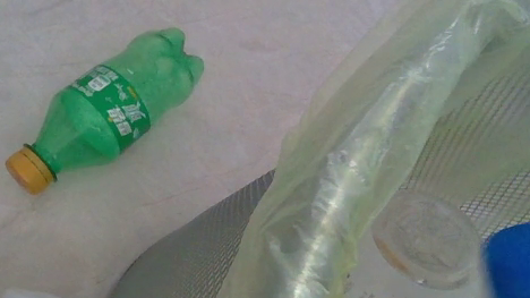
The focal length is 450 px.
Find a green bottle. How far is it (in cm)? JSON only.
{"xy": [111, 107], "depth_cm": 29.7}
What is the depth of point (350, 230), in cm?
7.1
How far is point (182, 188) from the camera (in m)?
0.367
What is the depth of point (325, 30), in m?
0.476
